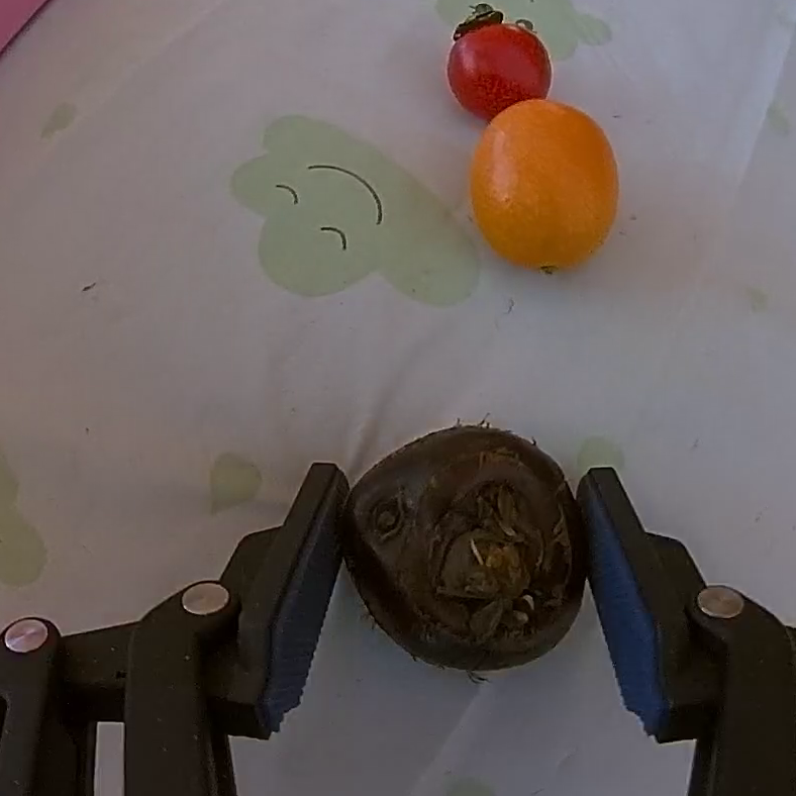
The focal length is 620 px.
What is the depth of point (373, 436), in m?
0.125
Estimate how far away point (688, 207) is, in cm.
15.9
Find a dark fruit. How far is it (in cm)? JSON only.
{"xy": [461, 534], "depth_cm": 9.6}
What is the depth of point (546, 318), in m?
0.141
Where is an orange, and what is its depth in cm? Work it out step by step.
Location: (544, 183)
Edges: (543, 99), (543, 270)
Size in pixels = 270 - 99 = 171 px
Physical size ≈ 3.8 cm
Distance = focal length × physical size / size in pixels = 620 × 3.8 / 171 = 13.8 cm
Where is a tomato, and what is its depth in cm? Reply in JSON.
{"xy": [500, 65], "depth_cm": 14.9}
